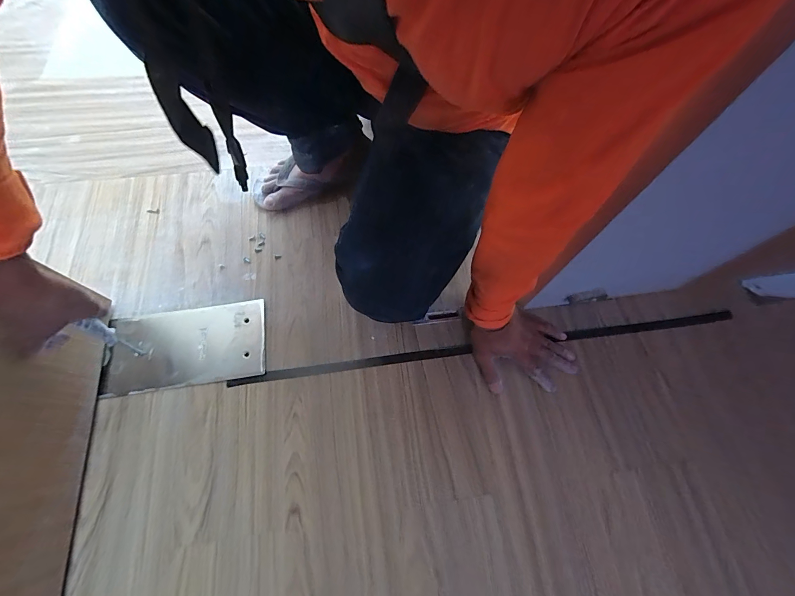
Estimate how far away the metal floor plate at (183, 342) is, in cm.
55.2
